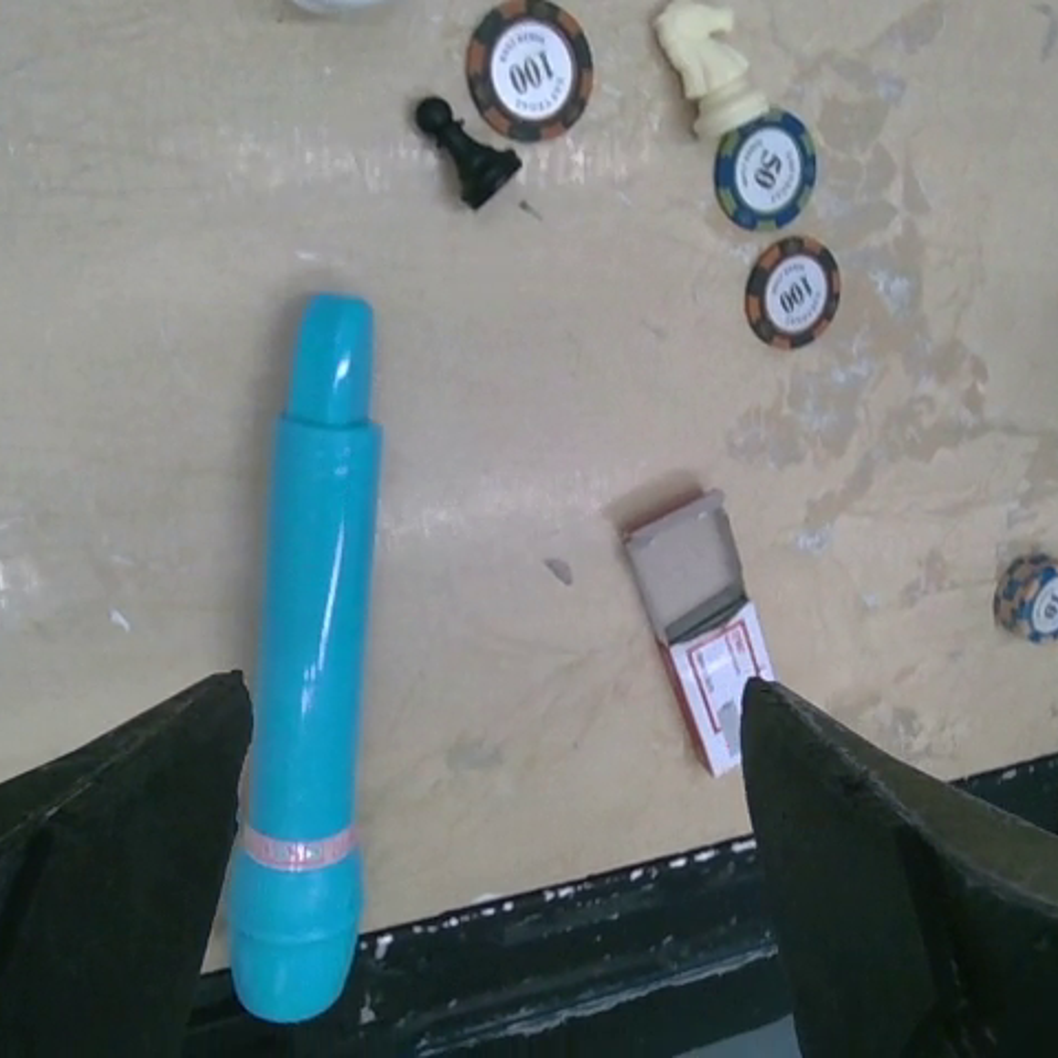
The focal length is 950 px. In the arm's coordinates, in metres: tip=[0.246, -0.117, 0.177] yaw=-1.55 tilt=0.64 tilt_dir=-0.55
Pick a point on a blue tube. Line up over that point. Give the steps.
Blue tube: pixel (294, 880)
Where the gripper would land: (331, 481)
Offset right in the image ≈ -0.021 m
Offset up in the image ≈ -0.126 m
Image right, in the arm's axes = (cos(yaw), sin(yaw)) = (cos(-1.55), sin(-1.55)) = (0.021, -1.000)
Image up, in the arm's axes = (-sin(yaw), cos(yaw)) = (1.000, 0.021)
Move = offset right × image right + offset up × image up = -0.021 × (0.021, -1.000) + (-0.126) × (1.000, 0.021) = (-0.126, 0.018) m
New position = tip + move = (0.246, -0.117) + (-0.126, 0.018) = (0.120, -0.099) m
Distance to move = √((-0.126)² + 0.018²) = 0.127 m
Lined up to begin with (within 0.02 m)? 0.127 ≥ 0.02, so no
